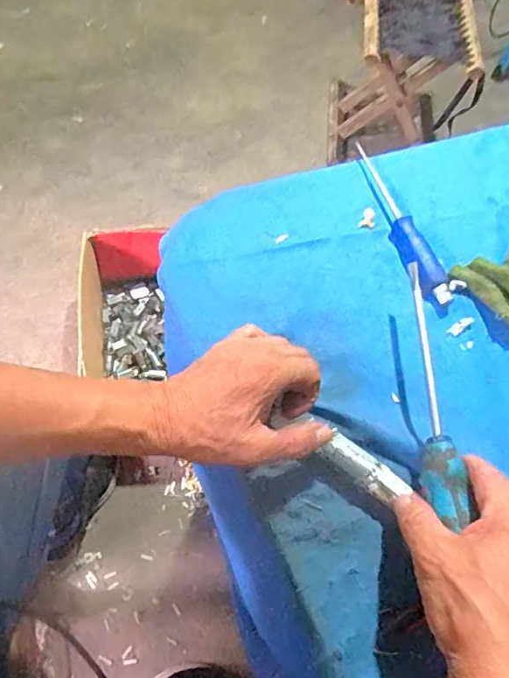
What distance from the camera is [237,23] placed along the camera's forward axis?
1.76m

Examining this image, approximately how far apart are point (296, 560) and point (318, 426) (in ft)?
0.30

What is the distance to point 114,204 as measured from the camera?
1.29 m

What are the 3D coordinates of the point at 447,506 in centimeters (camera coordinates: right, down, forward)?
(12.0, 10.6, 33.7)

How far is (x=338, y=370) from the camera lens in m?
0.43

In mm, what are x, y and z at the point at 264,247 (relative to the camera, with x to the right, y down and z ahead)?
(8, -79, 478)

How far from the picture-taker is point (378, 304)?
466 millimetres

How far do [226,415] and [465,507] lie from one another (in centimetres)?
15.8

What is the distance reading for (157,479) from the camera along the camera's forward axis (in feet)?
3.24

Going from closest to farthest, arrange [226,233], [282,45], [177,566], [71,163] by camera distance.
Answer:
1. [226,233]
2. [177,566]
3. [71,163]
4. [282,45]

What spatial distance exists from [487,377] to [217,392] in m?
0.24

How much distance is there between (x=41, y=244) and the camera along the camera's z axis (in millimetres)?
1203

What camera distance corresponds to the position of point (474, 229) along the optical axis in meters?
0.53

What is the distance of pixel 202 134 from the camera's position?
1.43 meters

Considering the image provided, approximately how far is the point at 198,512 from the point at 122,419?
0.70 meters

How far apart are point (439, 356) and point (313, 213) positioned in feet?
0.56

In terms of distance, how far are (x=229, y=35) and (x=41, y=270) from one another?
1017mm

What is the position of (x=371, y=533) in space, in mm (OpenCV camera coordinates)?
(80, 134, 364)

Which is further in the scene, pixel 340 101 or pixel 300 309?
pixel 340 101

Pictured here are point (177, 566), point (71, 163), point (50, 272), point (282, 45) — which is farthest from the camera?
point (282, 45)

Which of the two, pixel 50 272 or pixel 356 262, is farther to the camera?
pixel 50 272

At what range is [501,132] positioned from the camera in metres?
0.60

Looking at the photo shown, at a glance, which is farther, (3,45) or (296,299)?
(3,45)
